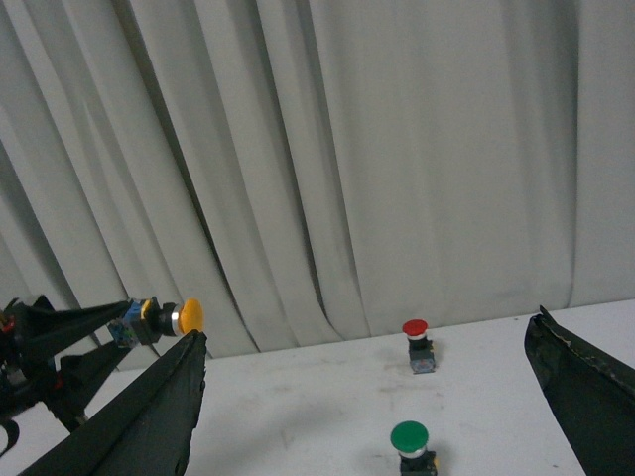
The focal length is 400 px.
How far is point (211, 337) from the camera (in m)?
0.781
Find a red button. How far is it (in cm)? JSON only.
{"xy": [413, 327], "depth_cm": 58.0}
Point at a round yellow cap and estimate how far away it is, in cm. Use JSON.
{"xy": [190, 316], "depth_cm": 34.5}
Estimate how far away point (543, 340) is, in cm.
9.3
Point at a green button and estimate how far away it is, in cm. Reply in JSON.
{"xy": [409, 436], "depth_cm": 39.0}
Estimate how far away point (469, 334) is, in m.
0.649
